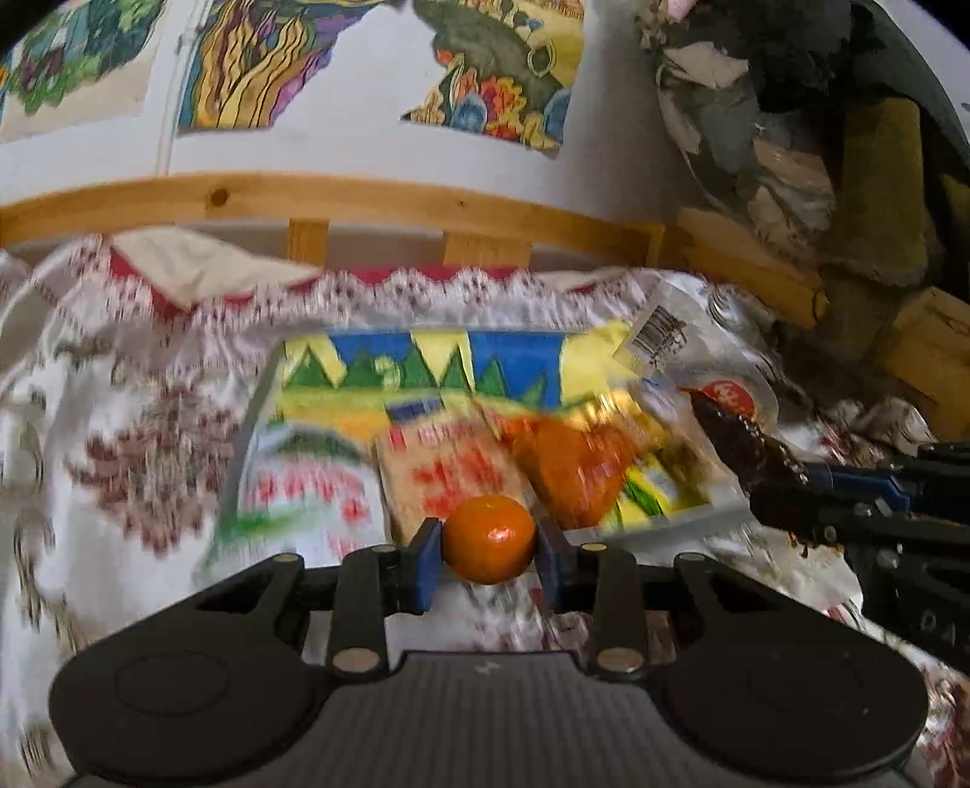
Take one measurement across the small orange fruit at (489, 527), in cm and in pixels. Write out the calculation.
Physical span ≈ 2.7 cm
Opposite edges: (484, 583), (492, 495)
Apparent span = √((492 - 484)² + (583 - 495)²) = 88 px
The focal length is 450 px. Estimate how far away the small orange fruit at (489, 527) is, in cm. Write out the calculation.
Distance from the camera = focal length · physical span / apparent span = 450 · 2.7 / 88 = 13.8 cm
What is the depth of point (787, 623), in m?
0.057
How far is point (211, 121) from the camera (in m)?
0.364
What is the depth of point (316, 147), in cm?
44.0
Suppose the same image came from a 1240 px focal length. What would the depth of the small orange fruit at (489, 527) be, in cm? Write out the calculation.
Distance from the camera = focal length · physical span / apparent span = 1240 · 2.7 / 88 = 38.0 cm
